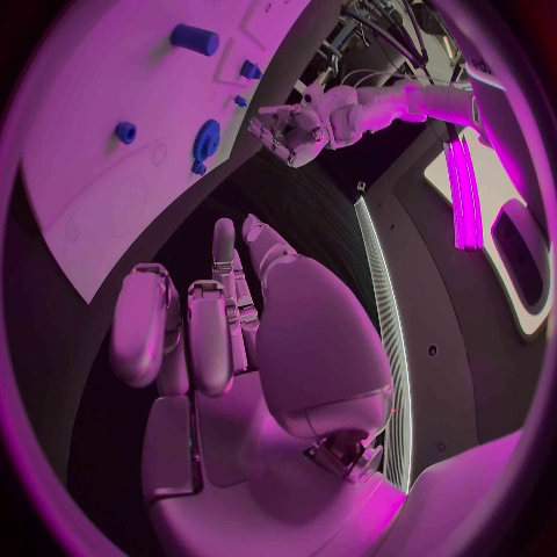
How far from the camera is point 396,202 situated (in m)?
1.885

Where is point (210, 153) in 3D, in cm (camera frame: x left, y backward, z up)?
(11.1, -22.6, 17.3)

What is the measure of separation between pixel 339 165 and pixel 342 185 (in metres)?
0.352

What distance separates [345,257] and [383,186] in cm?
177.7

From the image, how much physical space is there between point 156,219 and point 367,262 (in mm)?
2435

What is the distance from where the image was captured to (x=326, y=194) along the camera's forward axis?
2.072 metres

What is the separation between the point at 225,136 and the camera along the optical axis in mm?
282

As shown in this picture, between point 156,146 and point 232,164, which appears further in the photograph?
point 232,164

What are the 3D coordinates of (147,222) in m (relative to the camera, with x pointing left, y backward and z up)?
(0.196, -0.188, 0.069)

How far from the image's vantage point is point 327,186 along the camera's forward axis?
89.87 inches

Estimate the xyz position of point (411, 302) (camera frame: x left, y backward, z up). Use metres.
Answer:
(-1.442, -1.266, -0.206)

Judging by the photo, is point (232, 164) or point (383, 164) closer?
point (232, 164)

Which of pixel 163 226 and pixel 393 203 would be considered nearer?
pixel 163 226

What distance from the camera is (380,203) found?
2.233 m

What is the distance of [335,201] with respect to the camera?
2.227 m

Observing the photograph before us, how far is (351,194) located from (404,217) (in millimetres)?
1392

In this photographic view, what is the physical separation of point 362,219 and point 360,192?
0.601 metres

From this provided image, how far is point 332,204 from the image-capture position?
2.047 meters

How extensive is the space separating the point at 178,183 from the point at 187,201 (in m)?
0.098

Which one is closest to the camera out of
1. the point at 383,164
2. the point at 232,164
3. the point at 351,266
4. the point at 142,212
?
the point at 142,212

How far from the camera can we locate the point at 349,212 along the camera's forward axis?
2.492m

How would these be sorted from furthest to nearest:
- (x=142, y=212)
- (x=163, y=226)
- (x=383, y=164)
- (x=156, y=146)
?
(x=383, y=164) > (x=163, y=226) > (x=142, y=212) > (x=156, y=146)

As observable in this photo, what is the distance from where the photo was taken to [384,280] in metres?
1.708
